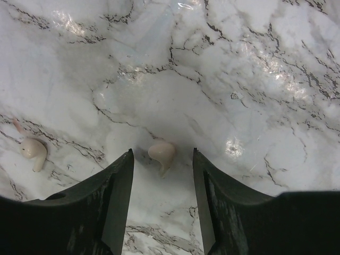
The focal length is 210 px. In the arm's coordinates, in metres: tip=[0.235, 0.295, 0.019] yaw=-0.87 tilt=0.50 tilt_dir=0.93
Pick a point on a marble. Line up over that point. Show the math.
Marble: at (239, 64)
Where the gripper would land: (163, 154)
Error right in the image ≈ 0.046 m
Error up in the image ≈ 0.063 m
Image right, in the arm's axes = (cos(yaw), sin(yaw)) = (cos(-0.87), sin(-0.87)) = (0.645, -0.764)
Image up, in the arm's axes = (-sin(yaw), cos(yaw)) = (0.764, 0.645)
Move = error right * image right + error up * image up = 0.046 * (0.645, -0.764) + 0.063 * (0.764, 0.645) = (0.078, 0.005) m
Goal = tip + move = (0.235, 0.295) + (0.078, 0.005) = (0.313, 0.300) m
Distance to move = sqrt(0.078^2 + 0.005^2) = 0.078 m
Lined up before moving (within 0.02 m)? 0.078 >= 0.02, so no
